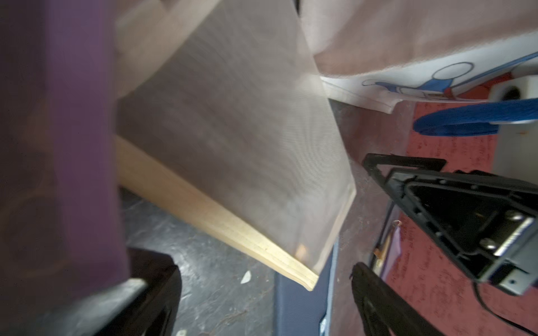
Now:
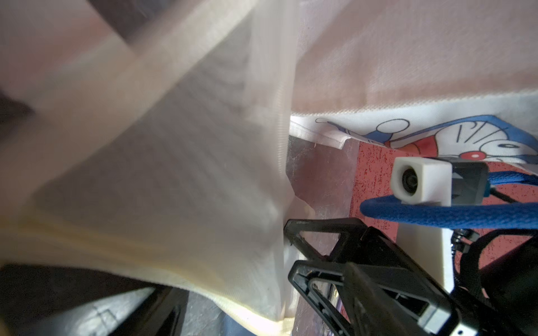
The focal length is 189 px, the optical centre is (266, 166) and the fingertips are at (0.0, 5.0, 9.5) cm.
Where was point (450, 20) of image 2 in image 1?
out of view
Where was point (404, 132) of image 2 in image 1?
[468, 74]
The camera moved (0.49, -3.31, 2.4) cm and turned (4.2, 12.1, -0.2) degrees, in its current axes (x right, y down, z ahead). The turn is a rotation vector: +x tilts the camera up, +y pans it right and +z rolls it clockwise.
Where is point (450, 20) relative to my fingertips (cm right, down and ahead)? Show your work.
Match in image 1: out of view, so can't triangulate
Depth ~ 9.1 cm
Right of the camera ~ 8.9 cm
Down from the camera ~ -6.6 cm
Offset = (right, down, depth) - fingertips = (8.9, -6.6, 9.1) - (0.0, 5.0, 9.5) = (8.9, -11.6, -0.4) cm
If I closed now, would that point be between the fingertips? no
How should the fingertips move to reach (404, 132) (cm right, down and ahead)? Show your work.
Match in image 1: (468, 74)
Lens distortion: small, but non-square pixels can throw off triangulation
Depth ~ 15.3 cm
Right of the camera ~ 11.2 cm
Down from the camera ~ -2.6 cm
Offset = (right, down, depth) - fingertips = (11.2, -2.6, 15.3) - (0.0, 5.0, 9.5) = (11.2, -7.6, 5.8) cm
If I closed now, would that point be between the fingertips? no
